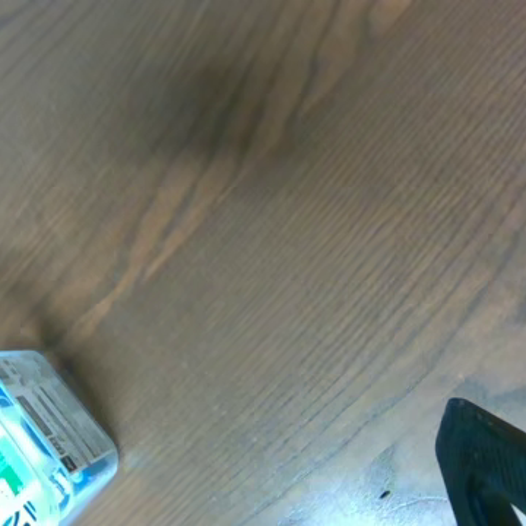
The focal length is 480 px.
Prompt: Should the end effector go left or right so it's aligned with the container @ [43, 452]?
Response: left

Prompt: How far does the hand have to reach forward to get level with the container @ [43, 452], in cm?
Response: 13.0 cm

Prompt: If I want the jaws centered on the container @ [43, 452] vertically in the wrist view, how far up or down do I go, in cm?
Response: 14.3 cm down

